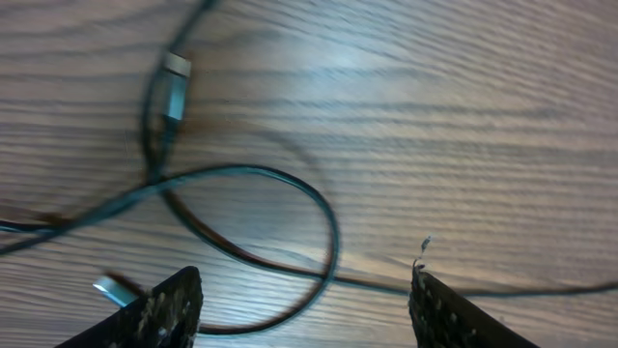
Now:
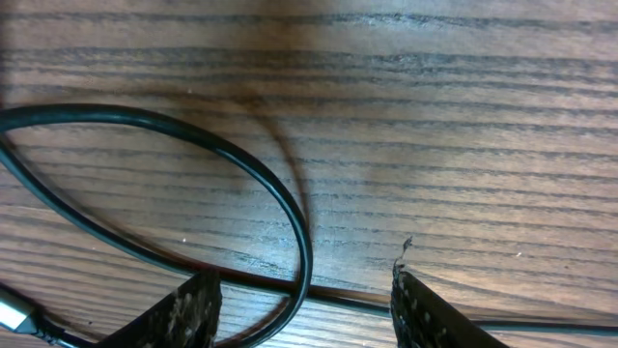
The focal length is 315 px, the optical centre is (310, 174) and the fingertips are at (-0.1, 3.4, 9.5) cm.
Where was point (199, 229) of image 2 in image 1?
[268, 237]
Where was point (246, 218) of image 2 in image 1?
[299, 229]
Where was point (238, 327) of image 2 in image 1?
[282, 307]
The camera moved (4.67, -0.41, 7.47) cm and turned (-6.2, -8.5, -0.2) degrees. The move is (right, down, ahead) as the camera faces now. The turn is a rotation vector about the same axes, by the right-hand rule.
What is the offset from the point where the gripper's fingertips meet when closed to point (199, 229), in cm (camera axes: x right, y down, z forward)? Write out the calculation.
Same point in image 1: (268, 237)
Lens distortion: small
Without the rotation = (268, 237) rotated by (6.2, 8.5, 0.2) degrees = (315, 202)
Disparity in x = 315 - 199 = 116 px
Pixels from centre = 315 - 310 = 5 px
Depth = (focal length × move right - pixels from centre × move ahead) / disparity = (315 × 4.67 - 5 × 7.47) / 116 = (1471.05 - 37.35) / 116 = 1433.7 / 116 = 12.4 cm
Right of the camera = (x - centre x) × depth / focal length = (199 - 310) × 12.4 / 315 = -4.4 cm
Down from the camera = (y - centre y) × depth / focal length = (229 - 174) × 12.4 / 315 = 2.2 cm
Offset = (right, down, depth) - fingertips = (-4.4, 2.2, 12.4) - (-0.1, 3.4, 9.5) = (-4.3, -1.2, 2.9) cm
Is that point where the fingertips would close? no
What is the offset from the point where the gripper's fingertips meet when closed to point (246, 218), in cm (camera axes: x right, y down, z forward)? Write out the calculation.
Same point in image 1: (299, 229)
Lens distortion: small
Without the rotation = (299, 229) rotated by (6.2, 8.5, 0.2) degrees = (346, 195)
Disparity in x = 346 - 246 = 100 px
Pixels from centre = 346 - 310 = 36 px
Depth = (focal length × move right - pixels from centre × move ahead) / disparity = (315 × 4.67 - 36 × 7.47) / 100 = (1471.05 - 268.92) / 100 = 1202.13 / 100 = 12.0 cm
Right of the camera = (x - centre x) × depth / focal length = (246 - 310) × 12.0 / 315 = -2.4 cm
Down from the camera = (y - centre y) × depth / focal length = (218 - 174) × 12.0 / 315 = 1.7 cm
Offset = (right, down, depth) - fingertips = (-2.4, 1.7, 12.0) - (-0.1, 3.4, 9.5) = (-2.3, -1.7, 2.5) cm
Is that point where the fingertips would close? no
